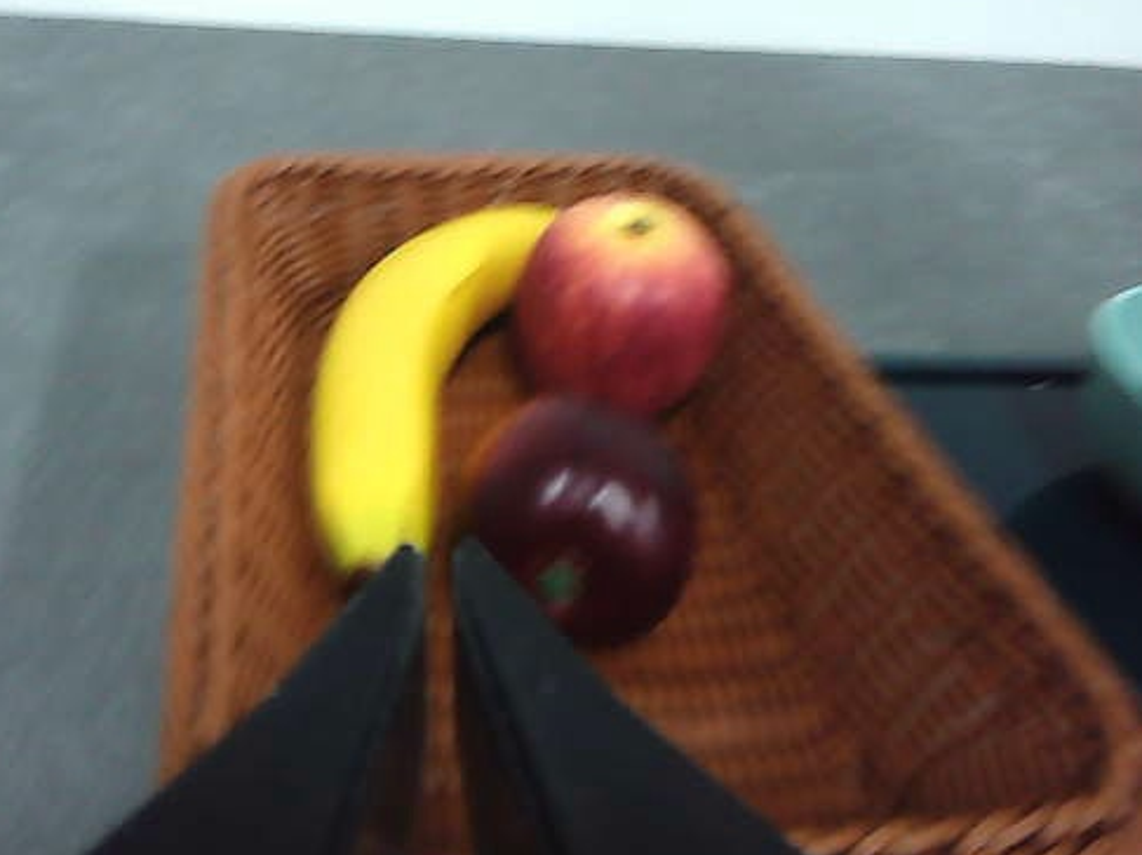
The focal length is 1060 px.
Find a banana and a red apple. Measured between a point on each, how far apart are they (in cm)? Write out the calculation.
Banana: pixel (388, 374), depth ~ 31.6 cm
Red apple: pixel (619, 299), depth ~ 32.9 cm
Gap across the image ~ 7.4 cm
Depth gap = 32.9 - 31.6 = 1.3 cm
Total distance = sqrt(gap across the image**2 + depth gap**2) = sqrt(7.4**2 + 1.3**2) = 7.5 cm
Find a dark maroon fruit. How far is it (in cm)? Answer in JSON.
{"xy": [583, 510], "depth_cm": 25.9}
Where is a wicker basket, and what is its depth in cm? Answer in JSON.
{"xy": [844, 576], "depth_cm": 28.7}
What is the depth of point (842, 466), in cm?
30.1
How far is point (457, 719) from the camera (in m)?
0.114
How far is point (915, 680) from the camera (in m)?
0.259
